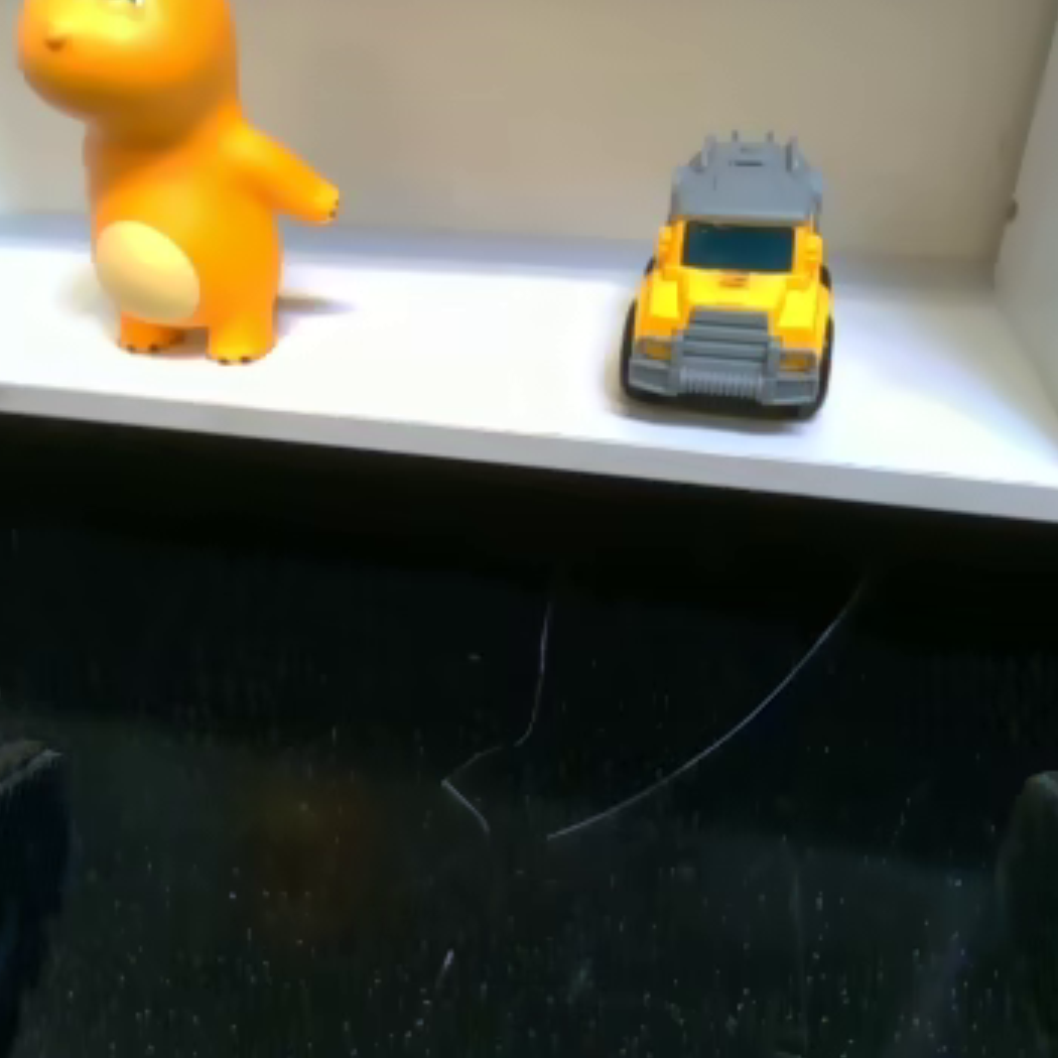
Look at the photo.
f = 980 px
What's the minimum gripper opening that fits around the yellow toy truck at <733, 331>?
approximately 2.1 in
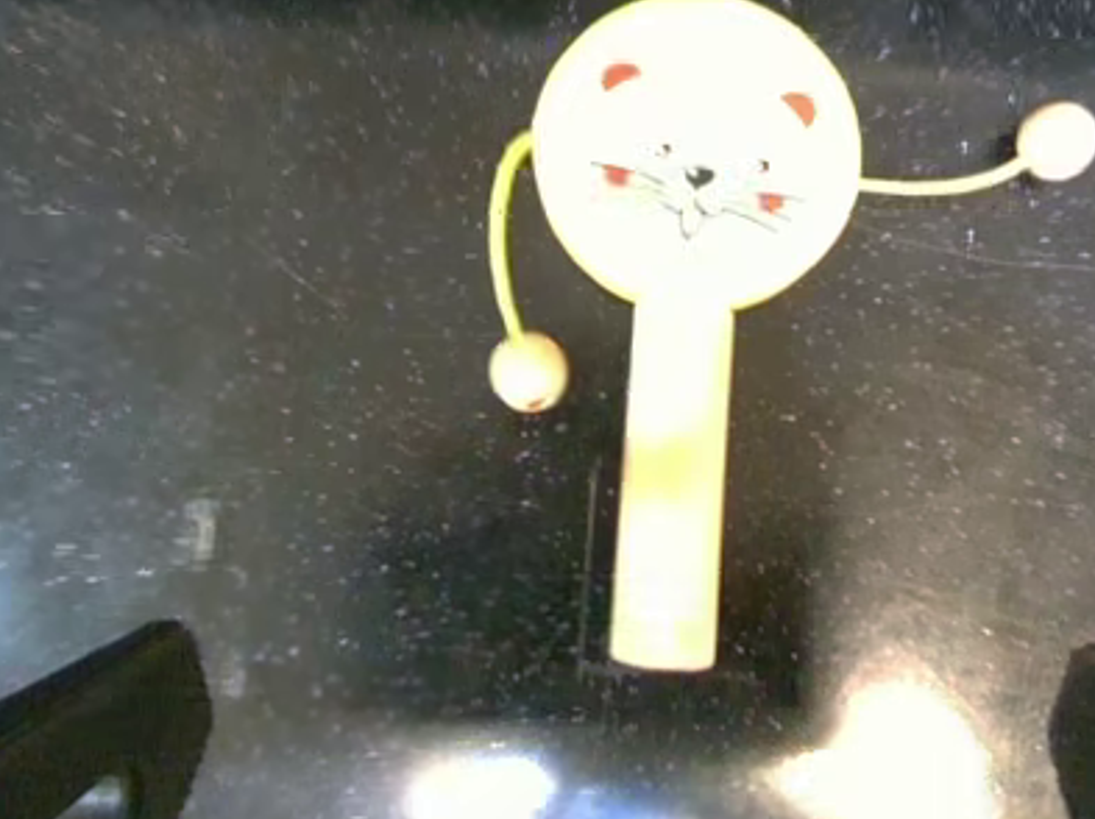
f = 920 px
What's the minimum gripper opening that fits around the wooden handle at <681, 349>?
approximately 0.6 in
